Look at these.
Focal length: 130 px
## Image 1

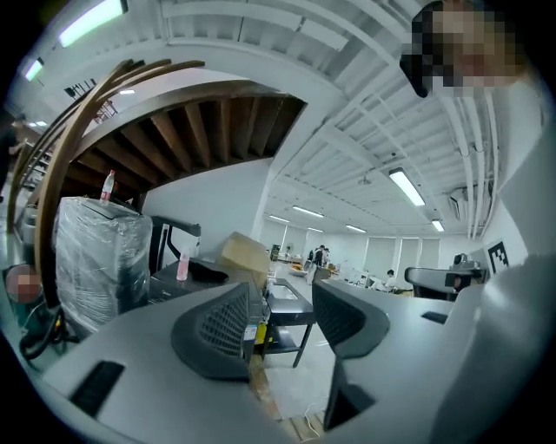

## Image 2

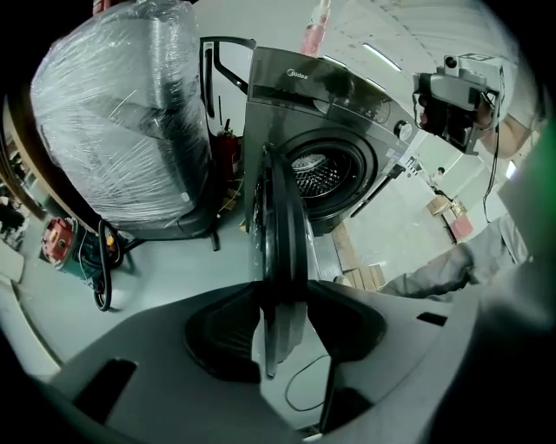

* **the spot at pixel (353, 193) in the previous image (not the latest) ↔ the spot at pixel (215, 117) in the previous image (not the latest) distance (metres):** 2.96
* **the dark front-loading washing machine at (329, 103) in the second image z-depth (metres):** 0.25
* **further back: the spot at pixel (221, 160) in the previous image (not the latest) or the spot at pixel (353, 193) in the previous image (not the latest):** spot at pixel (353, 193) in the previous image (not the latest)
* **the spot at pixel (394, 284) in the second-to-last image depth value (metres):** 3.30
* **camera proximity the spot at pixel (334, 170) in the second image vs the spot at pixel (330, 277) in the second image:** spot at pixel (334, 170) in the second image
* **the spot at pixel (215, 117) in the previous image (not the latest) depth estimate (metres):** 0.92
